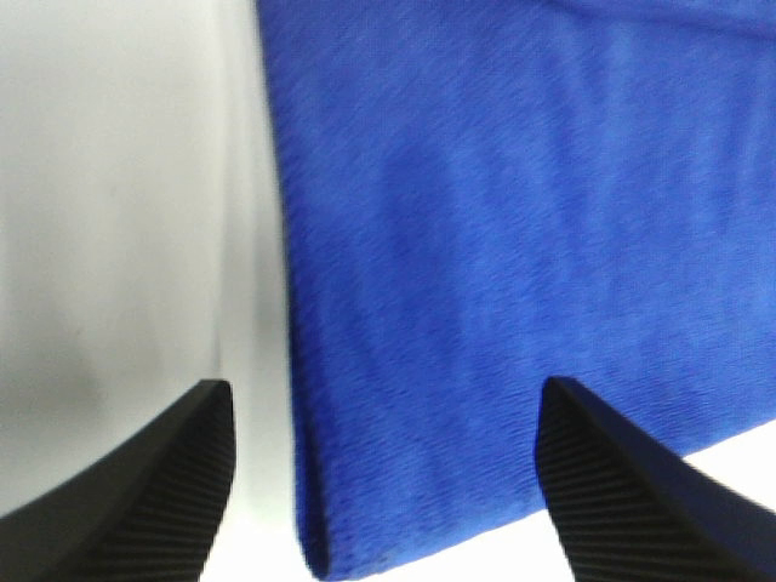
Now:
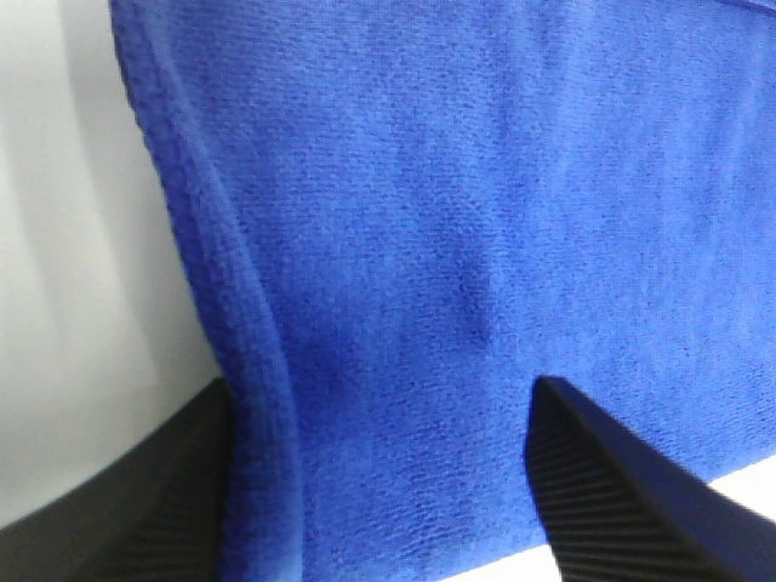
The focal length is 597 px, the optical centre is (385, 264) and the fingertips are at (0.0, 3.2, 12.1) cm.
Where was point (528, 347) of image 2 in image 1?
[588, 327]
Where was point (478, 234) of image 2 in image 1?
[548, 237]
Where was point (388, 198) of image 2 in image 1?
[482, 214]
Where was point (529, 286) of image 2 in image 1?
[587, 278]
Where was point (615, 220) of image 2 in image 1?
[651, 221]
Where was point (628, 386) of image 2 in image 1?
[667, 356]
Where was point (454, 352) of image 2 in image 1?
[531, 332]
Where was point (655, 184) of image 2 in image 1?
[683, 189]
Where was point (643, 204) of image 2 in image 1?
[673, 206]
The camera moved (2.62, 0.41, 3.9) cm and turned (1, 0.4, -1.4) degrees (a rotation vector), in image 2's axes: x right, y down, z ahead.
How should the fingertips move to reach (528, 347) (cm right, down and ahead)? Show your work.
In image 1: (588, 327)
Lens distortion: small
Corrected for the turn = (588, 327) rotated by (-1, -0.4, 1.4) degrees = (582, 342)
Parallax in x = 582 - 528 = 54 px
Pixels from centre = 582 - 385 = 197 px
Depth = (focal length * move right - pixels from centre * move ahead) / parallax = (597 * 2.62 - 197 * 3.9) / 54 = (1564.14 - 768.3) / 54 = 795.84 / 54 = 14.7 cm
Right of the camera = (x - centre x) * depth / focal length = (528 - 385) * 14.7 / 597 = 3.5 cm
Down from the camera = (y - centre y) * depth / focal length = (347 - 264) * 14.7 / 597 = 2.0 cm
Offset = (right, down, depth) - fingertips = (3.5, 2.0, 14.7) - (0.0, 3.2, 12.1) = (3.5, -1.2, 2.6) cm
Would closing now pinch that exact spot? no
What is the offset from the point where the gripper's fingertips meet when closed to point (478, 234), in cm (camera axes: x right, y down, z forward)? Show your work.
In image 1: (548, 237)
Lens distortion: small
Corrected for the turn = (548, 237) rotated by (-1, -0.4, 1.4) degrees = (544, 251)
Parallax in x = 544 - 478 = 66 px
Pixels from centre = 544 - 385 = 159 px
Depth = (focal length * move right - pixels from centre * move ahead) / parallax = (597 * 2.62 - 159 * 3.9) / 66 = (1564.14 - 620.1) / 66 = 944.04 / 66 = 14.3 cm
Right of the camera = (x - centre x) * depth / focal length = (478 - 385) * 14.3 / 597 = 2.2 cm
Down from the camera = (y - centre y) * depth / focal length = (234 - 264) * 14.3 / 597 = -0.7 cm
Offset = (right, down, depth) - fingertips = (2.2, -0.7, 14.3) - (0.0, 3.2, 12.1) = (2.2, -3.9, 2.2) cm
Would closing now pinch that exact spot? no
